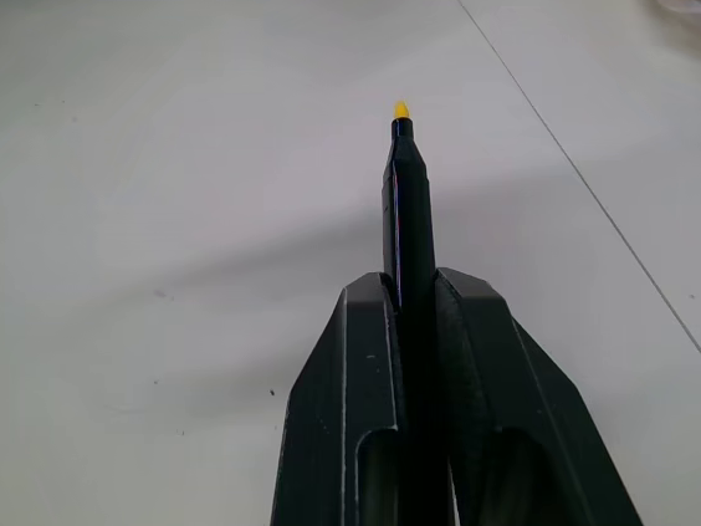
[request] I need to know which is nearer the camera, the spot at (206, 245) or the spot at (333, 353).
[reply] the spot at (333, 353)
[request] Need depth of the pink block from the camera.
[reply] not in view
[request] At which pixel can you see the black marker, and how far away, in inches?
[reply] (408, 223), 3.9 inches
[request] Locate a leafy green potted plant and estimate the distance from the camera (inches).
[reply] leafy green potted plant not found
